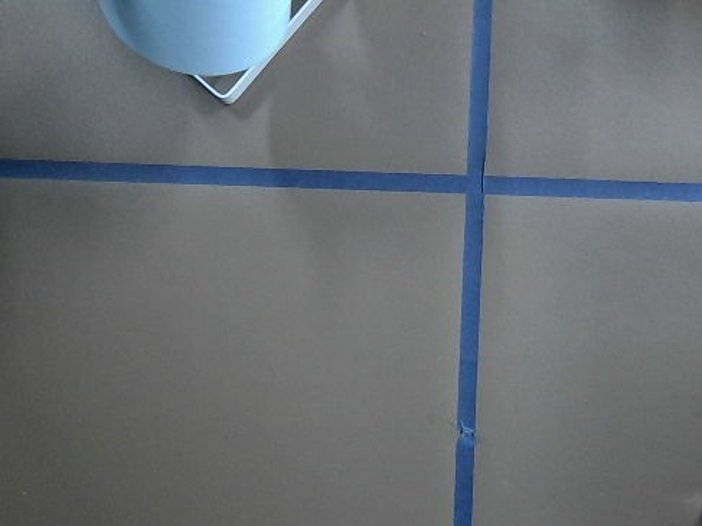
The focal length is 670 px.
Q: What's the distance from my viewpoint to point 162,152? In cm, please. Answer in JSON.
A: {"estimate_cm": 35.9}
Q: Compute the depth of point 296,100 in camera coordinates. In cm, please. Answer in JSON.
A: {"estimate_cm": 35.8}
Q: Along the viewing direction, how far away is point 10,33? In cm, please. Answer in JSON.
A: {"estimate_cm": 36.0}
